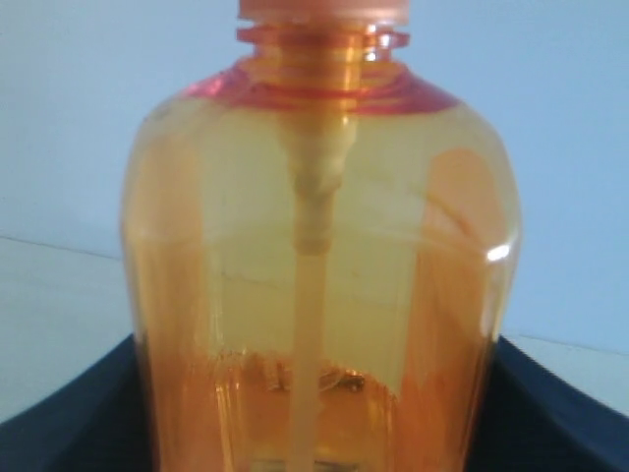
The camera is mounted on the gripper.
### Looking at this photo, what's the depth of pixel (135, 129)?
45.4 centimetres

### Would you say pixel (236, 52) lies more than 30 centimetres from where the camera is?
Yes

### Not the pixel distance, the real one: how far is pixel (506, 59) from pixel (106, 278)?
44.3 centimetres

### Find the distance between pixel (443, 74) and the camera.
40.8 centimetres

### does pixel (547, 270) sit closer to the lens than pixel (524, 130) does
No

